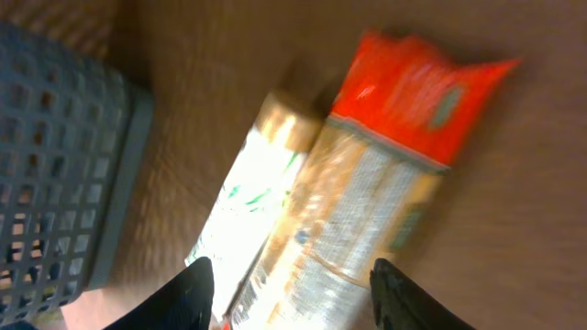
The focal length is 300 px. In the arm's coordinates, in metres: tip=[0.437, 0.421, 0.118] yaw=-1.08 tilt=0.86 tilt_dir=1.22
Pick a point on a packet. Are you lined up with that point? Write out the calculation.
Packet: pixel (367, 211)
Spot straight below the gripper: (403, 246)
Gap right in the image ≈ -0.012 m
Gap up in the image ≈ 0.021 m
Image right, in the arm's axes = (cos(yaw), sin(yaw)) = (cos(-1.08), sin(-1.08)) = (0.471, -0.882)
Image up, in the arm's axes = (-sin(yaw), cos(yaw)) = (0.882, 0.471)
Move = gap right × image right + gap up × image up = -0.012 × (0.471, -0.882) + 0.021 × (0.882, 0.471) = (0.013, 0.020) m
Target = tip + move = (0.437, 0.421) + (0.013, 0.020) = (0.450, 0.441) m
Length of the move = √(0.013² + 0.020²) = 0.024 m
Lined up (within 0.02 m)? 0.024 ≥ 0.02, so no
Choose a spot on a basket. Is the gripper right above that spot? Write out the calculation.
Basket: pixel (55, 165)
Spot straight below the gripper: (403, 246)
Gap right in the image ≈ -0.366 m
Gap up in the image ≈ 0.074 m
Image right, in the arm's axes = (cos(yaw), sin(yaw)) = (cos(-1.08), sin(-1.08)) = (0.471, -0.882)
Image up, in the arm's axes = (-sin(yaw), cos(yaw)) = (0.882, 0.471)
Move = gap right × image right + gap up × image up = -0.366 × (0.471, -0.882) + 0.074 × (0.882, 0.471) = (-0.107, 0.358) m
Target = tip + move = (0.437, 0.421) + (-0.107, 0.358) = (0.330, 0.779) m
Length of the move = √((-0.107)² + 0.358²) = 0.374 m
Lined up (within 0.02 m)? 0.374 ≥ 0.02, so no
